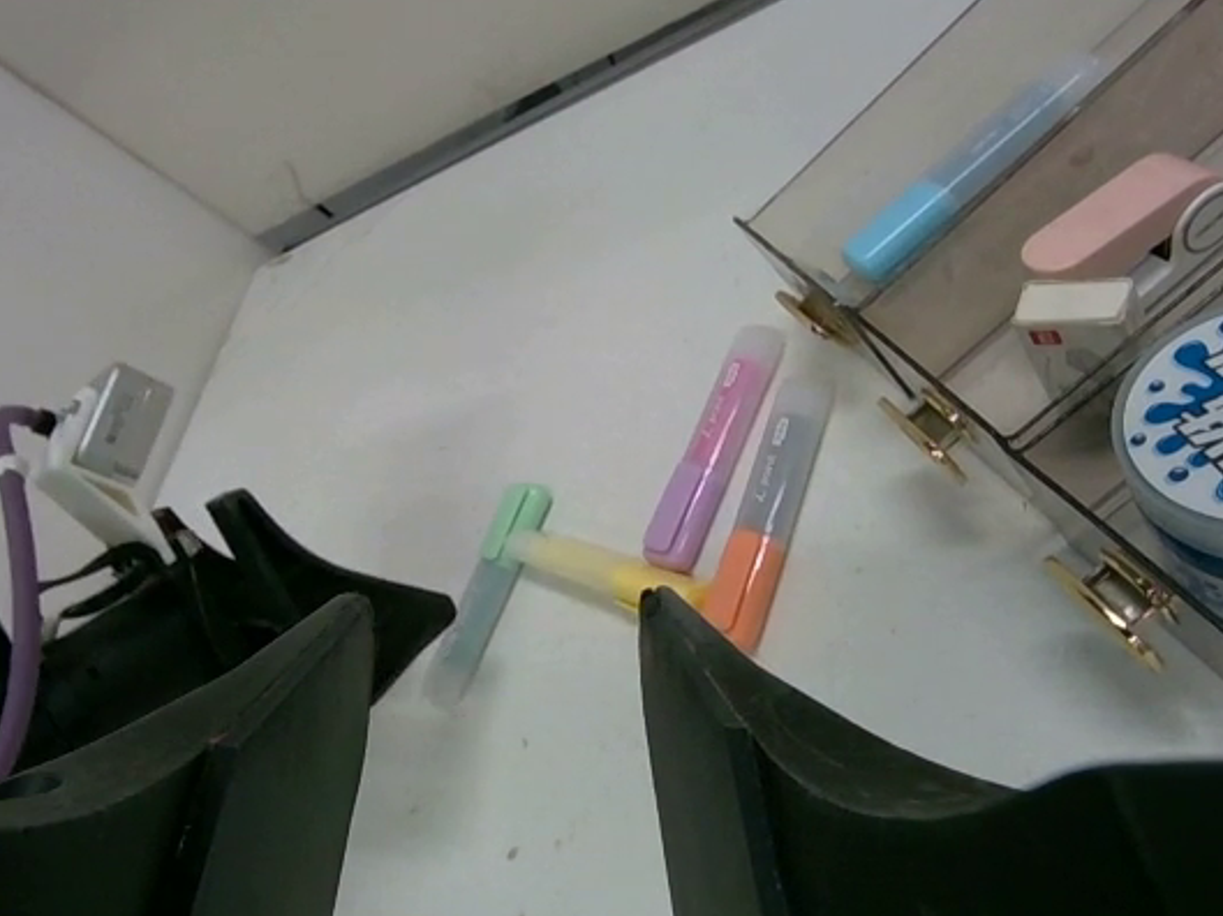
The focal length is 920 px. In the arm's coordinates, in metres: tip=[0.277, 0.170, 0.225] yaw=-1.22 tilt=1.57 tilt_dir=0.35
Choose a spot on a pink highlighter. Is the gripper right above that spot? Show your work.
Pink highlighter: at (690, 500)
Where the gripper would land: (966, 884)
Offset right in the image ≈ -0.058 m
Offset up in the image ≈ 0.162 m
Image right, in the arm's axes = (cos(yaw), sin(yaw)) = (cos(-1.22), sin(-1.22)) = (0.344, -0.939)
Image up, in the arm's axes = (-sin(yaw), cos(yaw)) = (0.939, 0.344)
Move = offset right · image right + offset up · image up = -0.058 · (0.344, -0.939) + 0.162 · (0.939, 0.344) = (0.132, 0.110) m
Goal = tip + move = (0.277, 0.170) + (0.132, 0.110) = (0.409, 0.280) m
Distance to move = √(0.132² + 0.110²) = 0.172 m
Lined up (within 0.02 m)? 0.172 ≥ 0.02, so no
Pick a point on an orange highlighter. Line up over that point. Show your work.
Orange highlighter: at (743, 593)
Where the gripper would land: (966, 884)
Offset right in the image ≈ -0.043 m
Offset up in the image ≈ 0.110 m
Image right, in the arm's axes = (cos(yaw), sin(yaw)) = (cos(-1.22), sin(-1.22)) = (0.344, -0.939)
Image up, in the arm's axes = (-sin(yaw), cos(yaw)) = (0.939, 0.344)
Move = offset right · image right + offset up · image up = -0.043 · (0.344, -0.939) + 0.110 · (0.939, 0.344) = (0.088, 0.078) m
Goal = tip + move = (0.277, 0.170) + (0.088, 0.078) = (0.365, 0.248) m
Distance to move = √(0.088² + 0.078²) = 0.118 m
Lined up before moving (within 0.02 m)? 0.118 ≥ 0.02, so no
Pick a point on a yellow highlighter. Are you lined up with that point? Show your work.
Yellow highlighter: at (618, 577)
Where the gripper would land: (966, 884)
Offset right in the image ≈ -0.094 m
Offset up in the image ≈ 0.138 m
Image right, in the arm's axes = (cos(yaw), sin(yaw)) = (cos(-1.22), sin(-1.22)) = (0.344, -0.939)
Image up, in the arm's axes = (-sin(yaw), cos(yaw)) = (0.939, 0.344)
Move = offset right · image right + offset up · image up = -0.094 · (0.344, -0.939) + 0.138 · (0.939, 0.344) = (0.097, 0.136) m
Goal = tip + move = (0.277, 0.170) + (0.097, 0.136) = (0.374, 0.306) m
Distance to move = √(0.097² + 0.136²) = 0.167 m
Lined up (within 0.02 m)? 0.167 ≥ 0.02, so no
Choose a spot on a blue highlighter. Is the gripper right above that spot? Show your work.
Blue highlighter: at (907, 227)
Where the gripper would land: (966, 884)
Offset right in the image ≈ 0.061 m, after correcting for the viewing angle (in raw pixels, the point is left of the landing spot)
Offset up in the image ≈ 0.234 m
Image right, in the arm's axes = (cos(yaw), sin(yaw)) = (cos(-1.22), sin(-1.22)) = (0.344, -0.939)
Image up, in the arm's axes = (-sin(yaw), cos(yaw)) = (0.939, 0.344)
Move = offset right · image right + offset up · image up = 0.061 · (0.344, -0.939) + 0.234 · (0.939, 0.344) = (0.241, 0.023) m
Goal = tip + move = (0.277, 0.170) + (0.241, 0.023) = (0.518, 0.193) m
Distance to move = √(0.241² + 0.023²) = 0.242 m
Lined up (within 0.02 m)? 0.242 ≥ 0.02, so no
